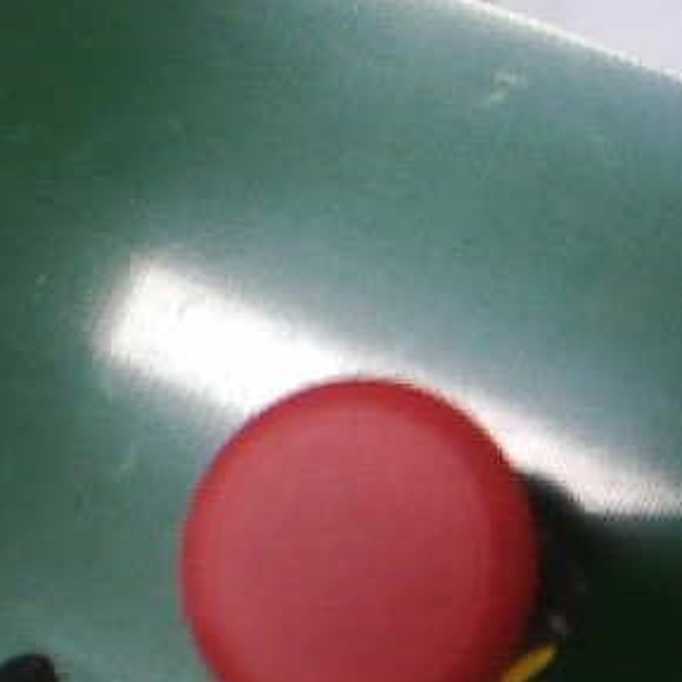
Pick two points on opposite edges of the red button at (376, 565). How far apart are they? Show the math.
Real size ≈ 3.3 cm
Endpoints: (183, 565), (536, 565)
Apparent size = 536 - 183 = 353 px
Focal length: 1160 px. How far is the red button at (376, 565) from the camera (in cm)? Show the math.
Depth = focal length · real size / apparent size = 1160 · 3.3 / 353 = 10.8 cm
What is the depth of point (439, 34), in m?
0.204
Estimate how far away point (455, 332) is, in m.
0.197
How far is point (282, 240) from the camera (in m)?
0.204
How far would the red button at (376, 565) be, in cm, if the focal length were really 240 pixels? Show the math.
Depth = focal length · real size / apparent size = 240 · 3.3 / 353 = 2.2 cm
